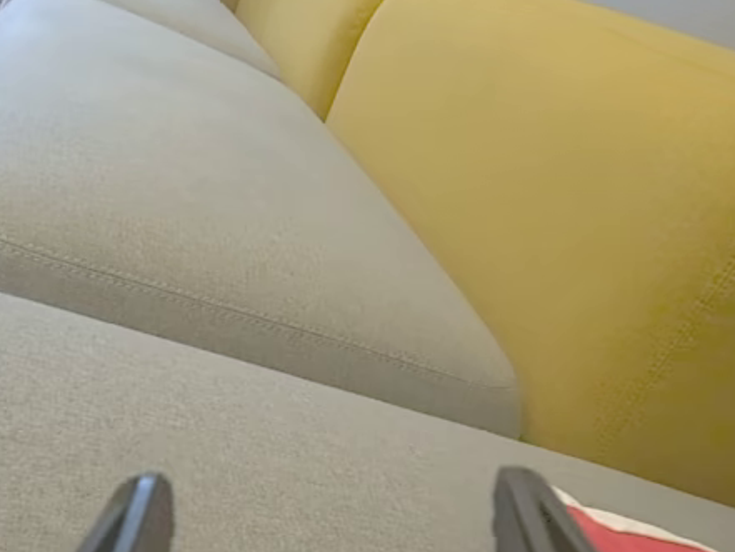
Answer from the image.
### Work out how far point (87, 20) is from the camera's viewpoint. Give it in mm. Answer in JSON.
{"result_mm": 1257}

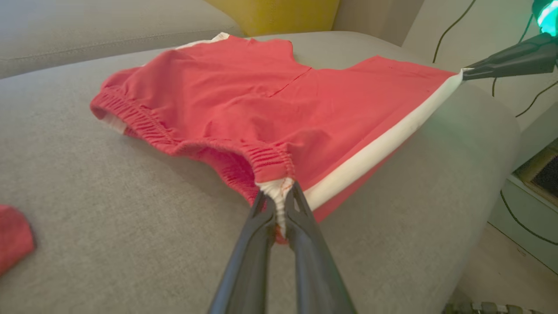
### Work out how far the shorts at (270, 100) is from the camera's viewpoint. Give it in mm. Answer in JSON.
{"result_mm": 210}

